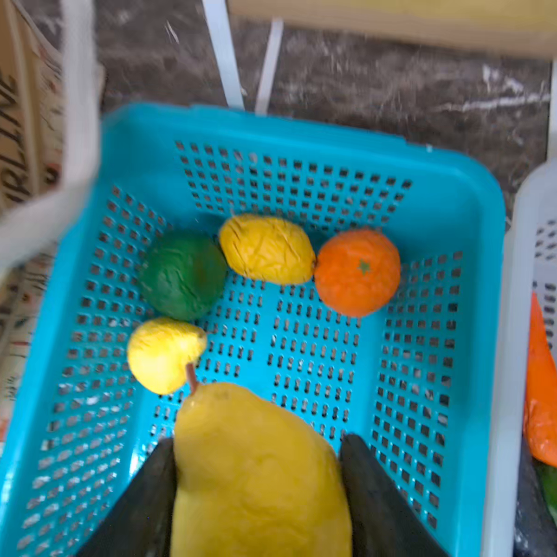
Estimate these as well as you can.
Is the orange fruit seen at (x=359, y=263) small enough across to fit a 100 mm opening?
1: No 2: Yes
2: Yes
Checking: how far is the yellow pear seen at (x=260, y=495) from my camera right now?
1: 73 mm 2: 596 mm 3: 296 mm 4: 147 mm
1: 73 mm
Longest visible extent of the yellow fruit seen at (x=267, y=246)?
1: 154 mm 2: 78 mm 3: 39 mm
2: 78 mm
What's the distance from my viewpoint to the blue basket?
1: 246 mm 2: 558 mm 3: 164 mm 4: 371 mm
1: 246 mm
